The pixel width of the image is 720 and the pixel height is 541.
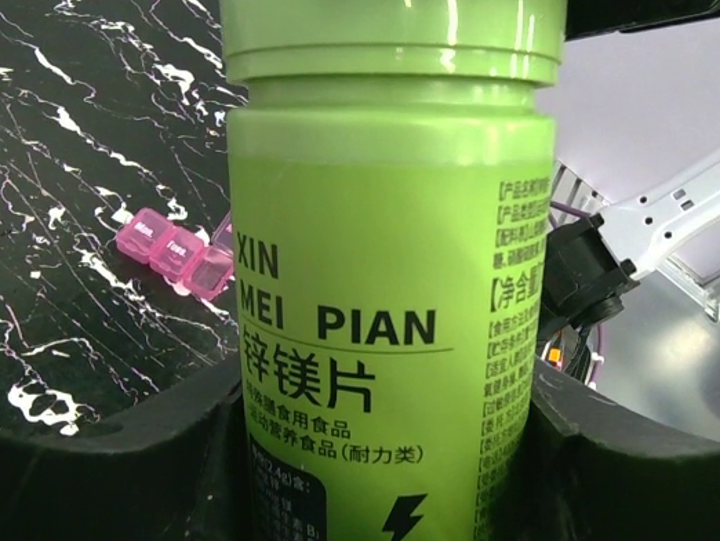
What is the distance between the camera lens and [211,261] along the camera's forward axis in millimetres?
445

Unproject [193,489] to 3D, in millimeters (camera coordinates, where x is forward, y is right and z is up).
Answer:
(75, -23, -30)

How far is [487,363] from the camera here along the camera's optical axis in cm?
7.3

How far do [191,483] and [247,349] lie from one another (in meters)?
0.020

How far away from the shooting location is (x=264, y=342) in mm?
77

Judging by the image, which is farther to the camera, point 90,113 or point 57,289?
point 90,113

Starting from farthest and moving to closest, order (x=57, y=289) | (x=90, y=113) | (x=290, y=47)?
(x=90, y=113) > (x=57, y=289) > (x=290, y=47)

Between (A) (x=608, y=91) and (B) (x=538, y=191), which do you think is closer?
(B) (x=538, y=191)

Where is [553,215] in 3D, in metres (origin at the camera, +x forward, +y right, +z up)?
(0.685, 0.253, 0.071)

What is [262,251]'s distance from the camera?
7.3 cm

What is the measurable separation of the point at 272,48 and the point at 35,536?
0.056 meters

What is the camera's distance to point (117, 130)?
493 mm

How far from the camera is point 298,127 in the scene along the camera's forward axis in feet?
0.211

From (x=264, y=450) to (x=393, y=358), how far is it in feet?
0.095

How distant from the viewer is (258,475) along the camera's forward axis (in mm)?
87

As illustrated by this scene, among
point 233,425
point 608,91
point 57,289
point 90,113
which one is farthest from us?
point 608,91

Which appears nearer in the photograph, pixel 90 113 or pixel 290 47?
pixel 290 47

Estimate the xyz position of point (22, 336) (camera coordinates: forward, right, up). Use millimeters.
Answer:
(376, -228, -44)

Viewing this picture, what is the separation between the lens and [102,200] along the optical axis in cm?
45.1

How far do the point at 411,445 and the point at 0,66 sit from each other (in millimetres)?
554

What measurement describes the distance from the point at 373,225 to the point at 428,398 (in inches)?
0.96

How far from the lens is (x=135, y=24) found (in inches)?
22.46

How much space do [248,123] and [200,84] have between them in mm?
544
